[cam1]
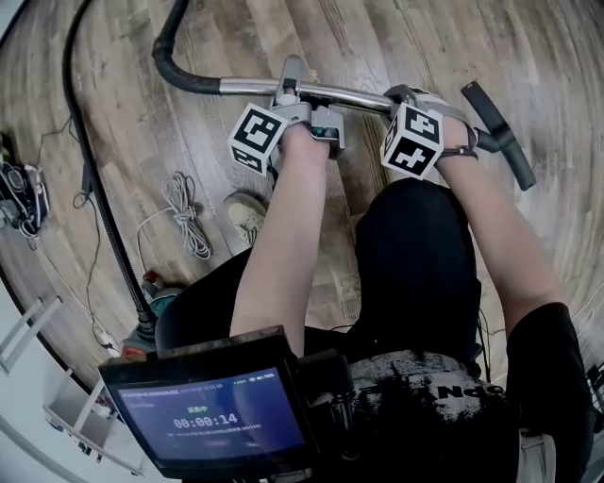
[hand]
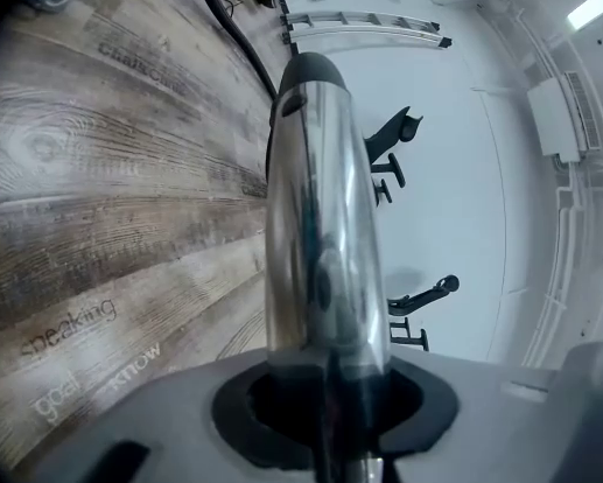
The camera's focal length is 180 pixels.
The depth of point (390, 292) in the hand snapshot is 170.3 cm.
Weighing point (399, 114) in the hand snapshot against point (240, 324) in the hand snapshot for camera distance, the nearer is point (240, 324) in the hand snapshot.
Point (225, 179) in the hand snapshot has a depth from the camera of 40.2 cm.
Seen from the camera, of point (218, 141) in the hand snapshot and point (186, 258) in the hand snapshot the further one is point (218, 141) in the hand snapshot.
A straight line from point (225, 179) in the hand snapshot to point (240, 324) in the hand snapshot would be 33.6 cm long.
